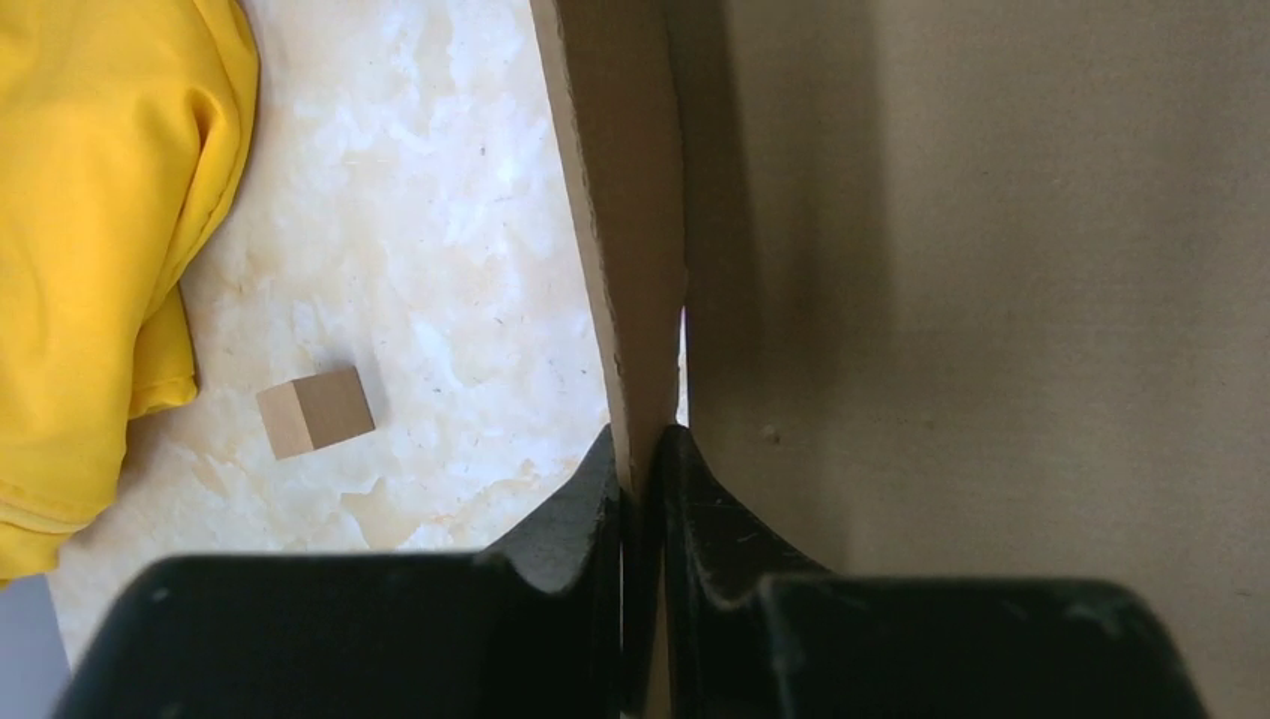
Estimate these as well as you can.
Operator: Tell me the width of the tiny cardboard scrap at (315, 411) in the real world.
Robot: About 2.4 centimeters across.
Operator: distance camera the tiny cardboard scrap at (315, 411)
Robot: Roughly 22.0 centimeters.
